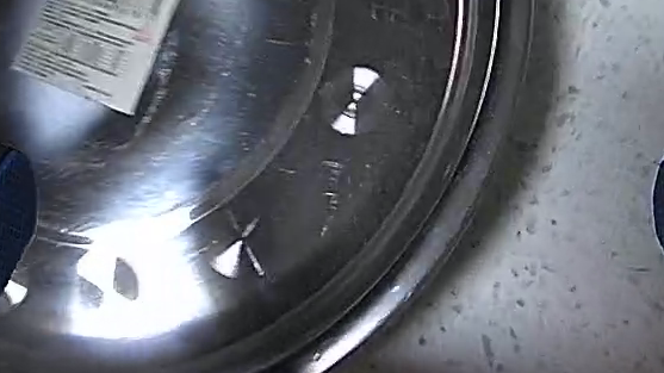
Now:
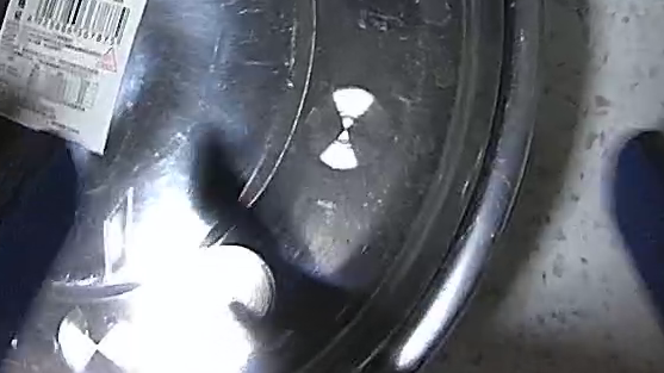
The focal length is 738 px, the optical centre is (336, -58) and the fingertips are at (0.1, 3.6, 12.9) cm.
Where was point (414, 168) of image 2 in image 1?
[411, 136]
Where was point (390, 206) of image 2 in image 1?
[389, 168]
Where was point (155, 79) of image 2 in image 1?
[186, 52]
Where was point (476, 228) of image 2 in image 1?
[459, 189]
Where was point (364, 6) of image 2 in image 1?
[376, 0]
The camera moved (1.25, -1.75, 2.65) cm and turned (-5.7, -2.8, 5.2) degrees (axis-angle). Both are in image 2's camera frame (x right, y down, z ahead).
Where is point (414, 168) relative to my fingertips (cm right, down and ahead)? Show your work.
Same point in image 1: (411, 136)
Lens distortion: small
Without the rotation = (411, 136) rotated by (5.7, 2.8, -5.2) degrees = (460, 51)
Parallax in y = 51 - 168 = -117 px
Pixels from centre = 51 - (-58) = 109 px
Depth = (focal length × move down - pixels from centre × move ahead) / parallax = (738 × (-1.75) - 109 × 2.65) / (-117) = (-1291.5 - 288.85) / (-117) = -1580.35 / (-117) = 13.5 cm
Right of the camera ≈ 1.5 cm
Down from the camera ≈ 4.3 cm
Offset = (right, down, depth) - fingertips = (1.5, 4.3, 13.5) - (0.1, 3.6, 12.9) = (1.4, 0.7, 0.6) cm
Would the fingertips close on that exact spot? yes
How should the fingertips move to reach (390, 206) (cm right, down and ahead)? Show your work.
Same point in image 1: (389, 168)
Lens distortion: small
Without the rotation = (389, 168) rotated by (5.7, 2.8, -5.2) degrees = (440, 84)
Parallax in y = 84 - 206 = -122 px
Pixels from centre = 84 - (-58) = 142 px
Depth = (focal length × move down - pixels from centre × move ahead) / parallax = (738 × (-1.75) - 142 × 2.65) / (-122) = (-1291.5 - 376.3) / (-122) = -1667.8 / (-122) = 13.7 cm
Right of the camera ≈ 1.1 cm
Down from the camera ≈ 5.1 cm
Offset = (right, down, depth) - fingertips = (1.1, 5.1, 13.7) - (0.1, 3.6, 12.9) = (1.0, 1.5, 0.8) cm
Would the fingertips close on that exact spot? maybe
